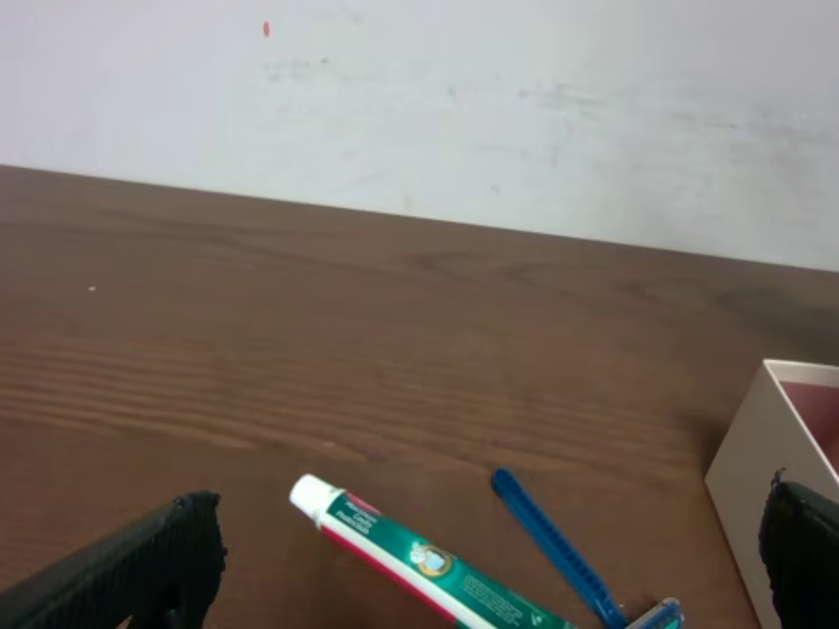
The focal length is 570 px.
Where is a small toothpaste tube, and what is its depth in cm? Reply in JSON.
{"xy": [471, 600], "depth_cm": 24.4}
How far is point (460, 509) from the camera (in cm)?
30.0
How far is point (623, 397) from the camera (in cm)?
39.8
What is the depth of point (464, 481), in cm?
31.6
